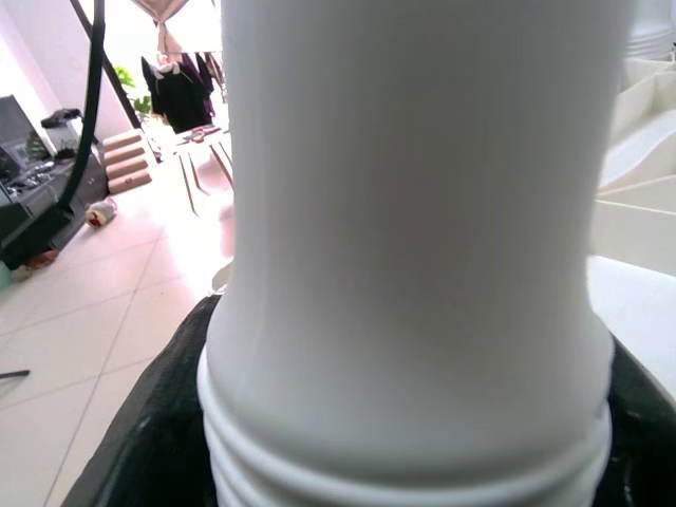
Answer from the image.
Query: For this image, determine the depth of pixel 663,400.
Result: About 6.1 cm from the camera.
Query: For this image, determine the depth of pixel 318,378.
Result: About 6.6 cm from the camera.
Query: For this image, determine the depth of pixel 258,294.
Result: About 7.1 cm from the camera.
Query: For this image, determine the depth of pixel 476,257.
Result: About 6.6 cm from the camera.
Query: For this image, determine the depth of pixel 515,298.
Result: About 7.0 cm from the camera.
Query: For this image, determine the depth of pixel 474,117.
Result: About 6.0 cm from the camera.
